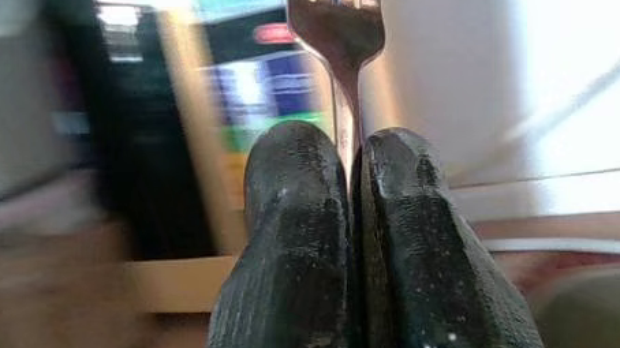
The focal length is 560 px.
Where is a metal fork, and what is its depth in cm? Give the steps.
Position in the image: (333, 18)
Opposite edges: (288, 21), (381, 17)
Size in the image = √((381 − 288)² + (21 − 17)²) = 93 px
True size ≈ 2.2 cm
Depth = focal length × true size / size in the image = 560 × 2.2 / 93 = 13.2 cm
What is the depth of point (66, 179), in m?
0.37
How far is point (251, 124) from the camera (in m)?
0.37
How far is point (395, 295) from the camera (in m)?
0.06
